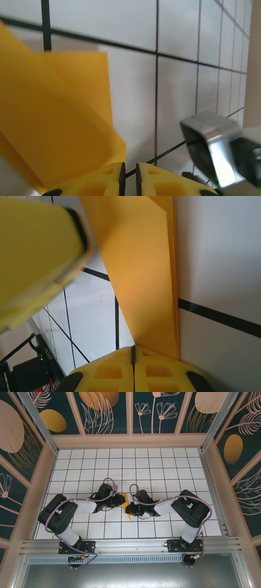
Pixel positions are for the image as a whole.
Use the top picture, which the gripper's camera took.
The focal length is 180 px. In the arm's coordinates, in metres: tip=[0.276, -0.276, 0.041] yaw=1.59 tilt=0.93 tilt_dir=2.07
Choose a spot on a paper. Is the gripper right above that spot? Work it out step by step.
Paper: at (44, 123)
Spot straight below the gripper: (92, 156)
Offset right in the image ~ -0.033 m
Offset up in the image ~ 0.027 m
Image right, in the arm's axes = (cos(yaw), sin(yaw)) = (cos(1.59), sin(1.59)) = (-0.019, 1.000)
Image up, in the arm's axes = (-sin(yaw), cos(yaw)) = (-1.000, -0.019)
Move = offset right * image right + offset up * image up = -0.033 * (-0.019, 1.000) + 0.027 * (-1.000, -0.019) = (-0.026, -0.034) m
Goal = tip + move = (0.276, -0.276) + (-0.026, -0.034) = (0.250, -0.310) m
Length of the move = sqrt((-0.026)**2 + (-0.034)**2) = 0.043 m
Lined up (within 0.02 m)? 0.043 >= 0.02, so no
